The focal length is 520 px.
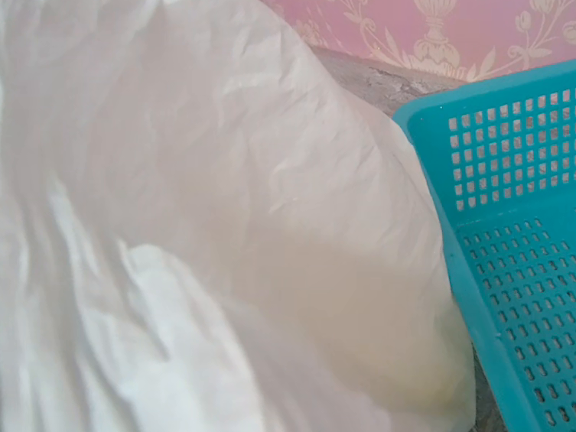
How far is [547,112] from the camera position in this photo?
381 millimetres

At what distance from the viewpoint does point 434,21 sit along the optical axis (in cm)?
59.5

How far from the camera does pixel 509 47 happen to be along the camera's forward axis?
0.545m

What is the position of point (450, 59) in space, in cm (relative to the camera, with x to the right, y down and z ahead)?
(20.2, -18.1, 60.9)

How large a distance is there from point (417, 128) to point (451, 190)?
2.48 inches

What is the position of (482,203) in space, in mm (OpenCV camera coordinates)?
(167, -10, 415)

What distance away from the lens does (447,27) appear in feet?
1.923

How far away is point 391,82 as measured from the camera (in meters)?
0.621

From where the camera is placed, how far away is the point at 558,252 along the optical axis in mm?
375

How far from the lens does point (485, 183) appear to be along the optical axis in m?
0.407

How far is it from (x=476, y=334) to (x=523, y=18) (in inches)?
16.09

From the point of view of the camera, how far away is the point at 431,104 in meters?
0.378

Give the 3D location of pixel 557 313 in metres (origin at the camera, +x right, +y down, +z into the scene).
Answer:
(0.194, 0.066, 0.340)

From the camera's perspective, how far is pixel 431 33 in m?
0.605
